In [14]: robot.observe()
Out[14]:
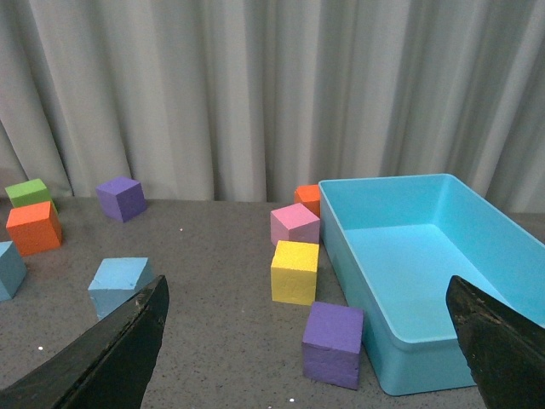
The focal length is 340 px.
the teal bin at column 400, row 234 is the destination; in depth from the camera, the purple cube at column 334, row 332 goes farther
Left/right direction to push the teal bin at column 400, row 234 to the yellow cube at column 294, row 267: left.
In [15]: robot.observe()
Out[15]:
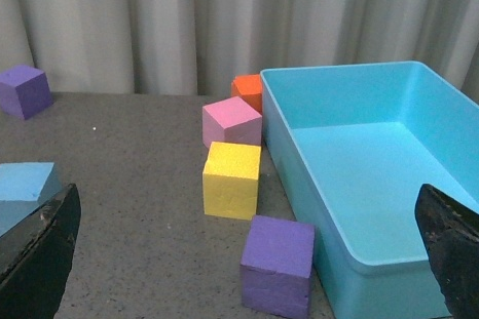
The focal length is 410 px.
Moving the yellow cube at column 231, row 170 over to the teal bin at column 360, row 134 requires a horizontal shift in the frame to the right.
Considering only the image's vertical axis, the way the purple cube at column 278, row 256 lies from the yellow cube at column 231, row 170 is down.
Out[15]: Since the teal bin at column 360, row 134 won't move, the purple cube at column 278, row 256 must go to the right in the image to meet it.
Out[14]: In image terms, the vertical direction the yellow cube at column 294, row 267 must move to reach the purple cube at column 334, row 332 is down.
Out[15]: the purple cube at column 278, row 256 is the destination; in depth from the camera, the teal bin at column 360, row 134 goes closer
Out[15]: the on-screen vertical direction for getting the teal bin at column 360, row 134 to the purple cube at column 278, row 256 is down
